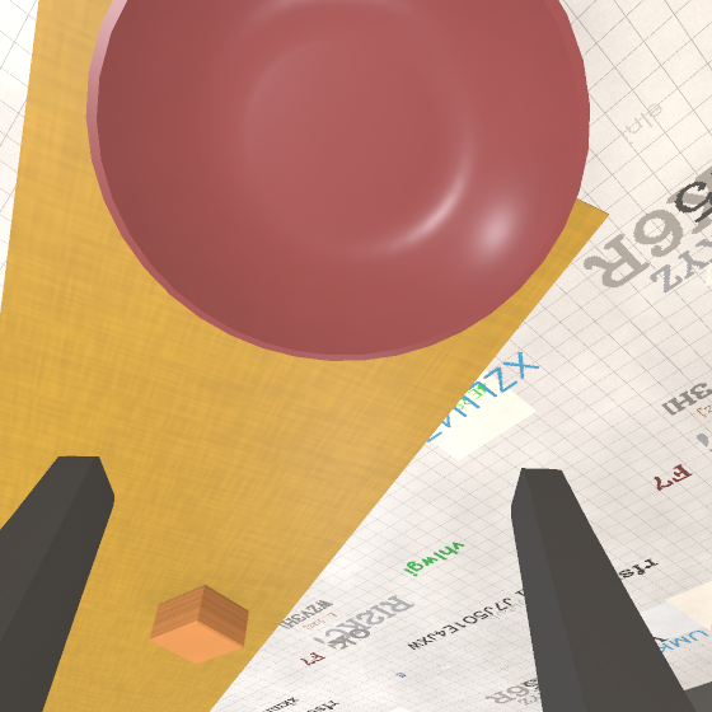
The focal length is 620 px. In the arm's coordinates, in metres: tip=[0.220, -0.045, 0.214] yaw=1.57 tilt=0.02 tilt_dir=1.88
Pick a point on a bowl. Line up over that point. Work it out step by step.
Bowl: pixel (338, 160)
Going straight down, the gripper lands at: (335, 167)
Error right in the picture: about 0.001 m
Error up in the picture: about 0.002 m
Picture right, in the arm's axes = (cos(yaw), sin(yaw)) = (cos(1.57), sin(1.57)) = (0.001, 1.000)
Picture up, in the arm's axes = (-sin(yaw), cos(yaw)) = (-1.000, 0.001)
Move = error right * picture right + error up * picture up = 0.001 * (0.001, 1.000) + 0.002 * (-1.000, 0.001) = (-0.002, 0.001) m
New position = tip + move = (0.220, -0.045) + (-0.002, 0.001) = (0.218, -0.044) m
Distance to move = sqrt((-0.002)^2 + 0.001^2) = 0.002 m
Lined up before moving (within 0.02 m)? 0.002 < 0.02, so yes
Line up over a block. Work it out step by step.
Block: pixel (200, 624)
Going straight down, the gripper lands at: (335, 167)
Error right in the picture: about -0.089 m
Error up in the picture: about -0.290 m
Picture right, in the arm's axes = (cos(yaw), sin(yaw)) = (cos(1.57), sin(1.57)) = (0.001, 1.000)
Picture up, in the arm's axes = (-sin(yaw), cos(yaw)) = (-1.000, 0.001)
Move = error right * picture right + error up * picture up = -0.089 * (0.001, 1.000) + (-0.290) * (-1.000, 0.001) = (0.290, -0.089) m
New position = tip + move = (0.220, -0.045) + (0.290, -0.089) = (0.510, -0.134) m
Distance to move = sqrt(0.290^2 + (-0.089)^2) = 0.303 m
Lined up before moving (within 0.02 m)? 0.303 >= 0.02, so no
